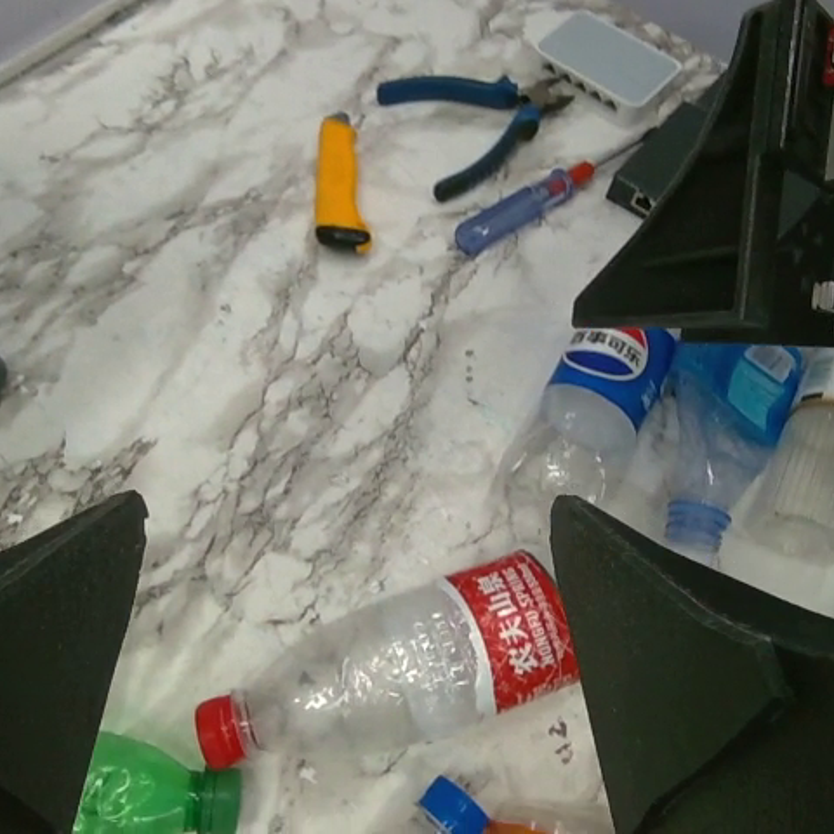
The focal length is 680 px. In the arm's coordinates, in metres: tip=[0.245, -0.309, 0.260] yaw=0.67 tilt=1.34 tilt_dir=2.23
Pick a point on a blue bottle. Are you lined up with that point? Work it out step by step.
Blue bottle: pixel (737, 390)
Where the gripper would land if it went straight down: (355, 651)
Gap right in the picture ≈ 0.230 m
Gap up in the picture ≈ 0.153 m
Picture right, in the arm's axes = (cos(yaw), sin(yaw)) = (cos(0.67), sin(0.67)) = (0.784, 0.621)
Picture up, in the arm's axes = (-sin(yaw), cos(yaw)) = (-0.621, 0.784)
Move = gap right × picture right + gap up × picture up = 0.230 × (0.784, 0.621) + 0.153 × (-0.621, 0.784) = (0.085, 0.263) m
Target = tip + move = (0.245, -0.309) + (0.085, 0.263) = (0.330, -0.046) m
Length of the move = √(0.085² + 0.263²) = 0.276 m
Lined up (within 0.02 m)? 0.276 ≥ 0.02, so no
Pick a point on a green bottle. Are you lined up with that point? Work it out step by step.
Green bottle: pixel (138, 791)
Where the gripper would land if it went straight down: (355, 651)
Gap right in the picture ≈ -0.097 m
Gap up in the picture ≈ -0.060 m
Picture right, in the arm's axes = (cos(yaw), sin(yaw)) = (cos(0.67), sin(0.67)) = (0.784, 0.621)
Picture up, in the arm's axes = (-sin(yaw), cos(yaw)) = (-0.621, 0.784)
Move = gap right × picture right + gap up × picture up = -0.097 × (0.784, 0.621) + (-0.060) × (-0.621, 0.784) = (-0.039, -0.107) m
Target = tip + move = (0.245, -0.309) + (-0.039, -0.107) = (0.206, -0.416) m
Length of the move = √((-0.039)² + (-0.107)²) = 0.114 m
Lined up (within 0.02 m)? 0.114 ≥ 0.02, so no
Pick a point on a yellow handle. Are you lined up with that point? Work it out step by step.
Yellow handle: pixel (339, 225)
Where the gripper would land if it went straight down: (355, 651)
Gap right in the picture ≈ -0.013 m
Gap up in the picture ≈ 0.280 m
Picture right, in the arm's axes = (cos(yaw), sin(yaw)) = (cos(0.67), sin(0.67)) = (0.784, 0.621)
Picture up, in the arm's axes = (-sin(yaw), cos(yaw)) = (-0.621, 0.784)
Move = gap right × picture right + gap up × picture up = -0.013 × (0.784, 0.621) + 0.280 × (-0.621, 0.784) = (-0.184, 0.211) m
Target = tip + move = (0.245, -0.309) + (-0.184, 0.211) = (0.061, -0.098) m
Length of the move = √((-0.184)² + 0.211²) = 0.280 m
Lined up (within 0.02 m)? 0.280 ≥ 0.02, so no
